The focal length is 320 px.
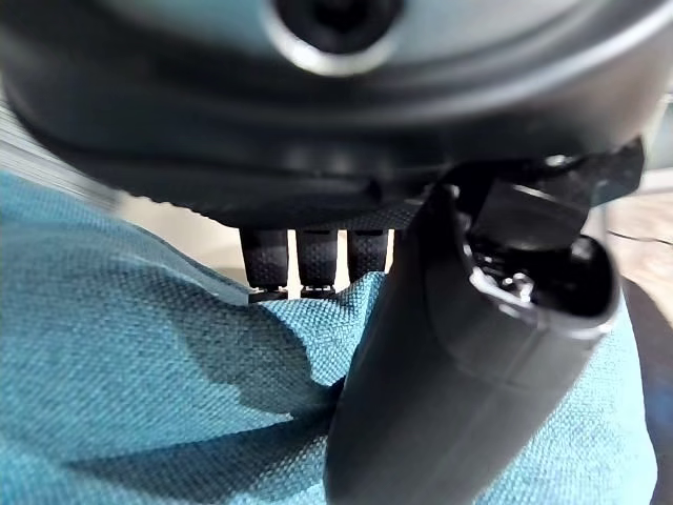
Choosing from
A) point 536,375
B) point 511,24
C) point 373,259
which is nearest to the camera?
point 511,24

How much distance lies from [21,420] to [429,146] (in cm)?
12.5

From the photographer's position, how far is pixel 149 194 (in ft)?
0.260

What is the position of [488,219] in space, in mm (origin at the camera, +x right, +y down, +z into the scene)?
(33, -11, 77)

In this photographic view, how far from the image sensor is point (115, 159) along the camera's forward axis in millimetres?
70

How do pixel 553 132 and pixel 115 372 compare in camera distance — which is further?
pixel 115 372

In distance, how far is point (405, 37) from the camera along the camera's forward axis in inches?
1.96

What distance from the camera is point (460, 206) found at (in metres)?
0.075

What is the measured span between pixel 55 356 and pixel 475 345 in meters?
0.113

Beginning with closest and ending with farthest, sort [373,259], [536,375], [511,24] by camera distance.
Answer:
[511,24] → [536,375] → [373,259]

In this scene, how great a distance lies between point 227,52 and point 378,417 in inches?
3.36

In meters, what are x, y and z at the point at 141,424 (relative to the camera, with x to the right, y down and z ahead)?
(-0.058, 0.044, 0.088)

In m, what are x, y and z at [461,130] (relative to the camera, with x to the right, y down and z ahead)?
(0.021, -0.025, 0.060)

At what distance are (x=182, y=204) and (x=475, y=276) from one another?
0.075 metres

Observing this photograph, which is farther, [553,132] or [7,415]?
[7,415]

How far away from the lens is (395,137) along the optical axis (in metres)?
0.062

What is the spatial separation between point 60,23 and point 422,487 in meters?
0.121

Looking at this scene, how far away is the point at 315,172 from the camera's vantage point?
70mm

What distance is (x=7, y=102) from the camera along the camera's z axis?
6.1 centimetres

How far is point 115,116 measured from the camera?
5.9 cm

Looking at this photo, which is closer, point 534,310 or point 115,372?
point 534,310

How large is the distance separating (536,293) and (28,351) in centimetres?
13.8

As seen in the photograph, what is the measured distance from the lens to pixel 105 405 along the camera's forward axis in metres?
0.089
